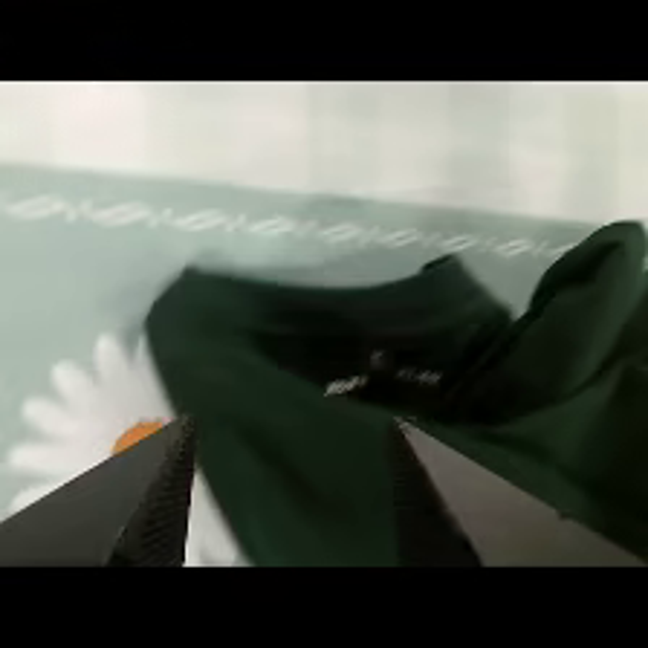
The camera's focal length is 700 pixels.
the surface at x=143, y=339 depth (from camera)	31.0 cm
line length the surface at x=308, y=374 to the surface at x=548, y=198	17.7 cm
sensor-to-surface at x=308, y=374 distance	33.9 cm
the surface at x=548, y=198 camera distance	39.5 cm
the surface at x=334, y=290 z distance from camera	34.2 cm
